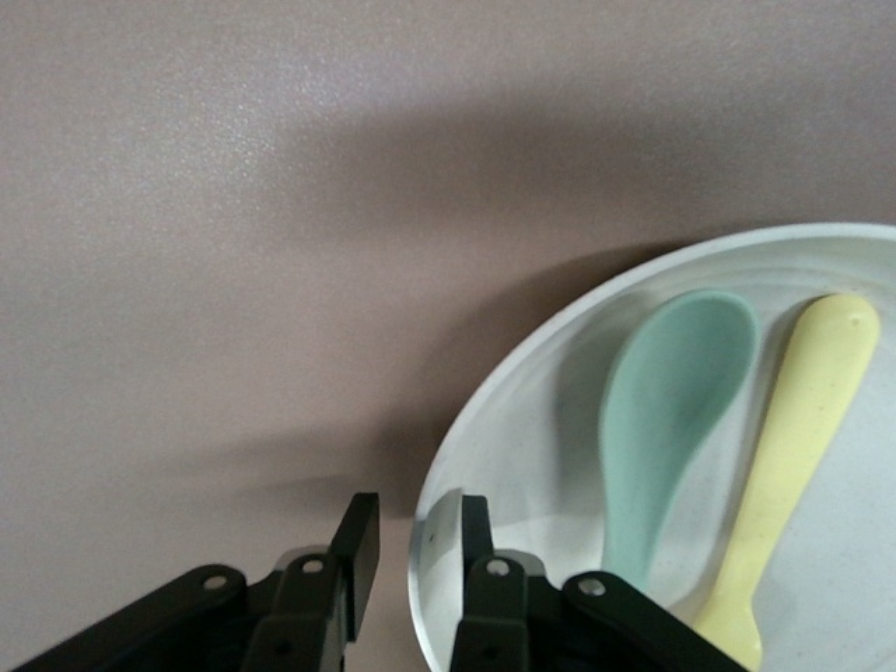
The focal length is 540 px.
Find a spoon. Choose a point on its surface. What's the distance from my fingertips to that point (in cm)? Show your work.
Where the fingertips would meet: pixel (418, 547), depth ≈ 16.4 cm
Spoon: pixel (679, 370), depth ≈ 14.6 cm
Ahead = object depth - fingertip depth = 14.6 - 16.4 = -1.8 cm
Right of the fingertips ≈ 7.1 cm
Down from the fingertips ≈ -5.5 cm
Total distance = √(ahead² + right² + down²) = √((-1.8)² + 7.1² + (-5.5)²) = 9.2 cm
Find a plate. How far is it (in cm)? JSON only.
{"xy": [521, 444], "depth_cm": 15.7}
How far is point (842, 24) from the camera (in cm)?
13.3
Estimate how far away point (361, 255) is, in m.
0.15
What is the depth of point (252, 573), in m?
0.18
